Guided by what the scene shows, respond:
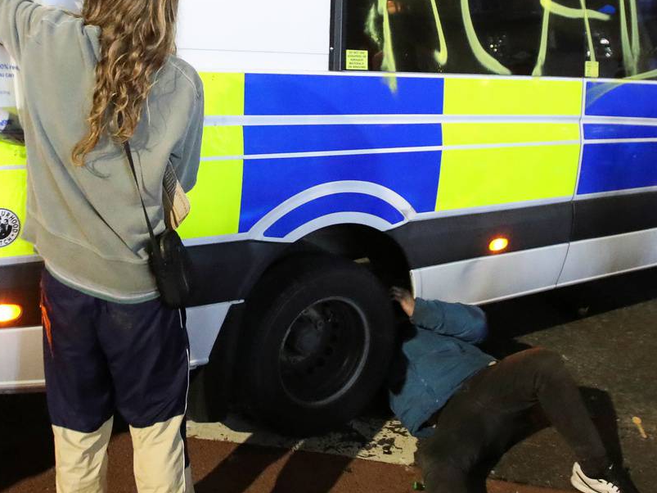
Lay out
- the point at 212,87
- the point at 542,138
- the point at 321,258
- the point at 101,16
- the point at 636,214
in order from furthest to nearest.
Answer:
the point at 636,214, the point at 542,138, the point at 321,258, the point at 212,87, the point at 101,16

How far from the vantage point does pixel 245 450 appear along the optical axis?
10.8 feet

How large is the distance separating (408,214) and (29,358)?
1625 millimetres

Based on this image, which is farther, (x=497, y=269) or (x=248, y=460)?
(x=497, y=269)

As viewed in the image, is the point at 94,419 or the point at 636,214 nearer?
the point at 94,419

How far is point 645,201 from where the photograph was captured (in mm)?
4490

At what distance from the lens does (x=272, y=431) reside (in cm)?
340

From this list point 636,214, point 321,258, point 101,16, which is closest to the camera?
point 101,16

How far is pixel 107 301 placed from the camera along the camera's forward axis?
206 centimetres

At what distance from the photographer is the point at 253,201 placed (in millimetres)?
2839

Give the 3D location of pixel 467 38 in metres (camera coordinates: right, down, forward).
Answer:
(0.62, -0.94, 3.38)

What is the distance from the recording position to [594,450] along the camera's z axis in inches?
116

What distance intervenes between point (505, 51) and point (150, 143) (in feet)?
7.04

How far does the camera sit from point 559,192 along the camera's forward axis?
13.1 feet

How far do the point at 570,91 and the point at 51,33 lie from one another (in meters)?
2.80

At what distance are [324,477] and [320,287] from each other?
73 cm

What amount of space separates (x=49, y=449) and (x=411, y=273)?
1681 mm

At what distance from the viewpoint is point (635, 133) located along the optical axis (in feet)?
14.1

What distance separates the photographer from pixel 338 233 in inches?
128

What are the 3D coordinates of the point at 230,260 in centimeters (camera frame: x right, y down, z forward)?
(-37, 4, 285)

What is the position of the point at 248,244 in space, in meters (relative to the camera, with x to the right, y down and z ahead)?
(-0.30, -0.02, 2.88)

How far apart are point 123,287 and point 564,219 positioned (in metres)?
2.70

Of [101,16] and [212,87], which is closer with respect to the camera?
[101,16]
